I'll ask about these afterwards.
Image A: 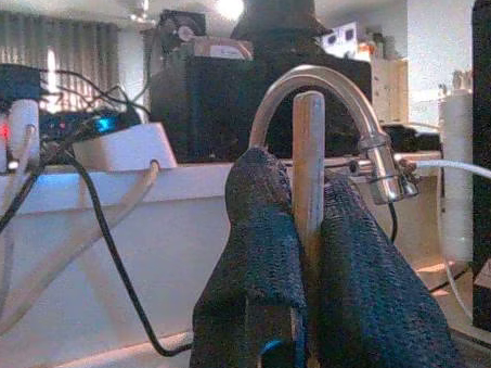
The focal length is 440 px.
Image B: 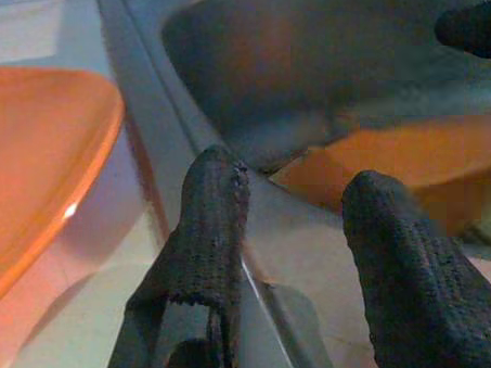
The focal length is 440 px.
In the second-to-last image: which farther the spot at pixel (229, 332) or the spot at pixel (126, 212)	the spot at pixel (126, 212)
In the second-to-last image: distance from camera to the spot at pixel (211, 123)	59.4 cm
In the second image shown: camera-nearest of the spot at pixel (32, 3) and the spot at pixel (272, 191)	the spot at pixel (272, 191)
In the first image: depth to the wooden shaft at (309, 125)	8.1 cm
